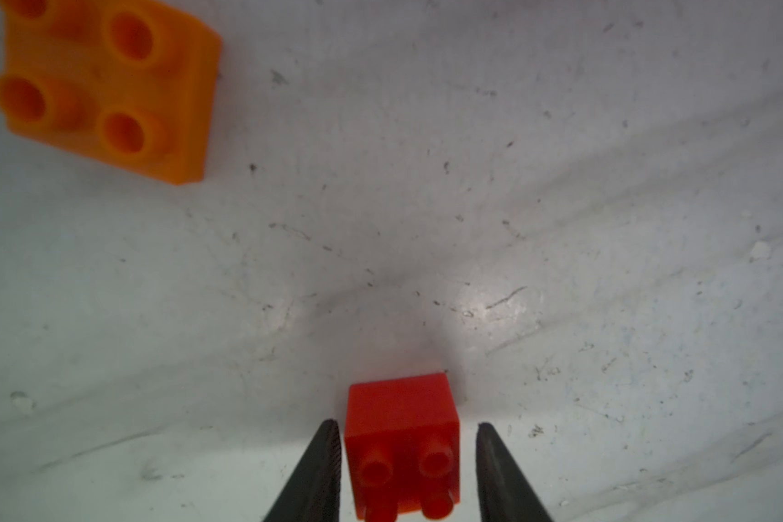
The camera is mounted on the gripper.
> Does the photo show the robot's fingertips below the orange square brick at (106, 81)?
yes
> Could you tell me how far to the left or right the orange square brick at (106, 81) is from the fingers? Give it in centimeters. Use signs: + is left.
5.8
